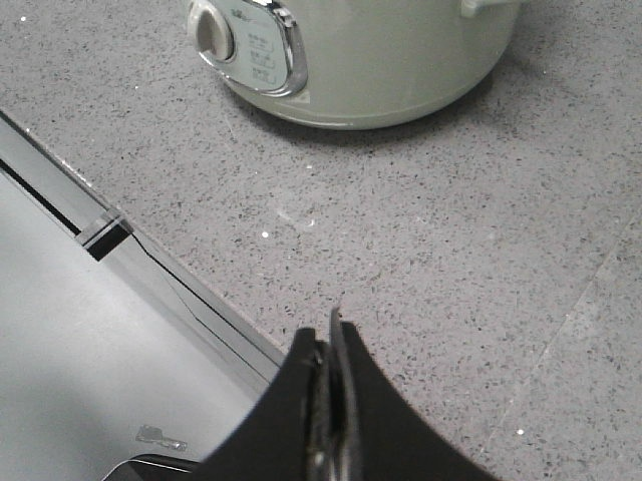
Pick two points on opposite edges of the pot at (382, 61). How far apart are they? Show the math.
True span ≈ 20.0 cm
Opposite edges: (208, 65), (495, 65)
Span in pixels = 495 - 208 = 287 px
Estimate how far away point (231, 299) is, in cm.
30.6
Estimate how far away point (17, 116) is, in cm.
39.7
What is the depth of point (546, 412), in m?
0.26
